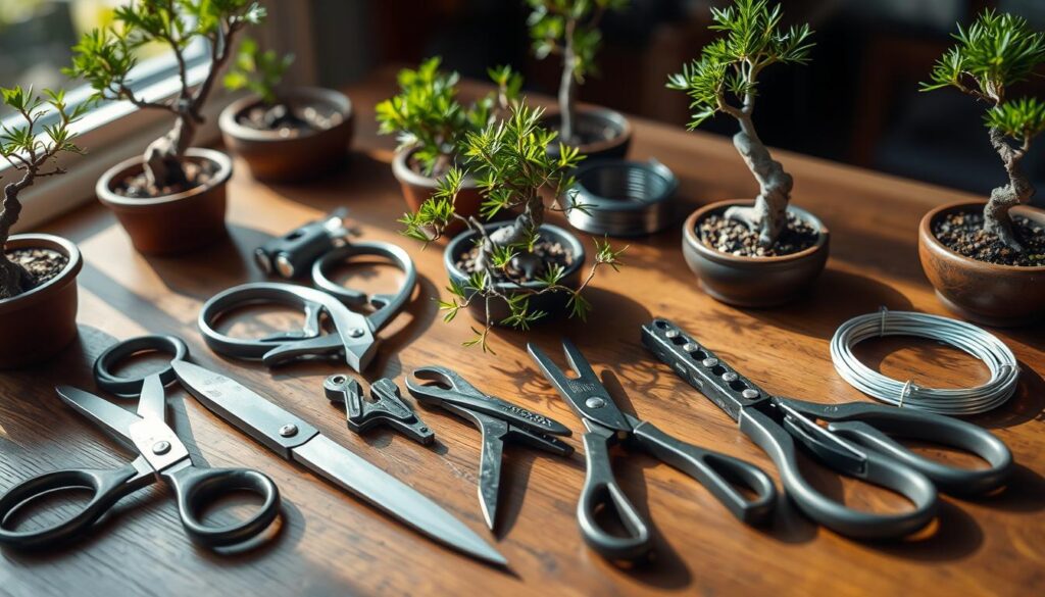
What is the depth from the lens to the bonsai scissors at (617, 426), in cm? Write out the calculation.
Edge pixels: (526, 346), (774, 511)
True span parallel to the image plane ≈ 24.6 cm
Span in pixels = √((774 - 526)² + (511 - 346)²) = 298 px
Focal length ≈ 970 px
Depth = focal length · true span / span in pixels = 970 · 24.6 / 298 = 80.1 cm
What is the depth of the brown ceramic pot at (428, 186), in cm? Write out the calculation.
Edge pixels: (393, 153), (478, 213)
True span parallel to the image plane ≈ 12.6 cm
Span in pixels = √((478 - 393)² + (213 - 153)²) = 104 px
Depth = focal length · true span / span in pixels = 970 · 12.6 / 104 = 117.5 cm
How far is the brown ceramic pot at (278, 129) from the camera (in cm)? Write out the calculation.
Edge pixels: (218, 126), (354, 126)
True span parallel to the image plane ≈ 18.3 cm
Span in pixels = 354 - 218 = 136 px
Depth = focal length · true span / span in pixels = 970 · 18.3 / 136 = 130.5 cm
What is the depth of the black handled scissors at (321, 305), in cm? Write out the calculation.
Edge pixels: (208, 346), (415, 266)
True span parallel to the image plane ≈ 23.4 cm
Span in pixels = √((415 - 208)² + (346 - 266)²) = 222 px
Depth = focal length · true span / span in pixels = 970 · 23.4 / 222 = 102.2 cm
